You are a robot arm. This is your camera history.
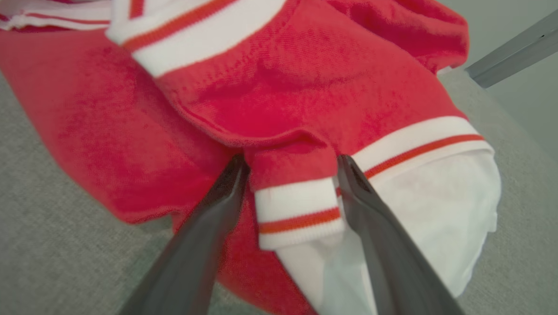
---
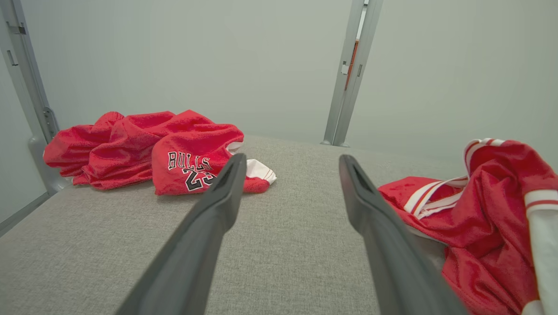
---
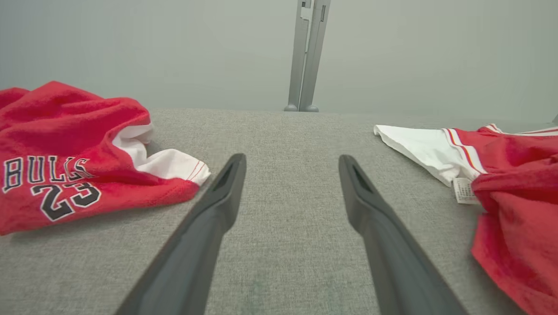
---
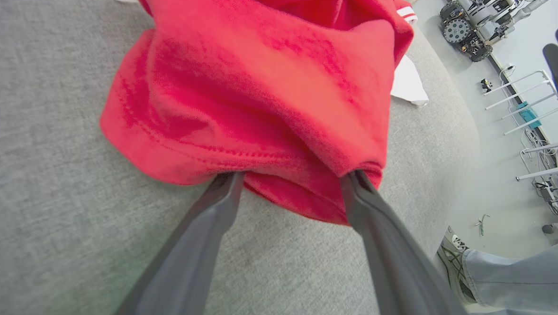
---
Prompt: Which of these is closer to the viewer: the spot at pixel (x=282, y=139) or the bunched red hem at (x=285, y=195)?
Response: the spot at pixel (x=282, y=139)

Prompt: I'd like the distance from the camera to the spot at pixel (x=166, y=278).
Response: 5.8 cm

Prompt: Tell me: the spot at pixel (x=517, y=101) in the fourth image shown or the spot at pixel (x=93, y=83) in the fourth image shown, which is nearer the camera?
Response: the spot at pixel (x=93, y=83) in the fourth image shown

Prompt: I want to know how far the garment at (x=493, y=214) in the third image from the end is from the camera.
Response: 20.3 cm

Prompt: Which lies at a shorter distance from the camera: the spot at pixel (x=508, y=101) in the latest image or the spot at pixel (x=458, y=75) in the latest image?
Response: the spot at pixel (x=458, y=75) in the latest image

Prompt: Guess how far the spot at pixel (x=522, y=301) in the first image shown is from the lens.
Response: 16.2 cm

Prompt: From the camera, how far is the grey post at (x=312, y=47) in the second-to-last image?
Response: 58.6 cm

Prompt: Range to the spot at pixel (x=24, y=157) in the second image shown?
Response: 56.9 cm

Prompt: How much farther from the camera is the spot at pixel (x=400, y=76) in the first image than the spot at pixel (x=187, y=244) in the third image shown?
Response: 4.1 cm

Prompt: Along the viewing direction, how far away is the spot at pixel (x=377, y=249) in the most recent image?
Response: 6.8 cm

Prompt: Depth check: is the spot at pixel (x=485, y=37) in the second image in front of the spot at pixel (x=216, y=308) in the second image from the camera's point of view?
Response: no

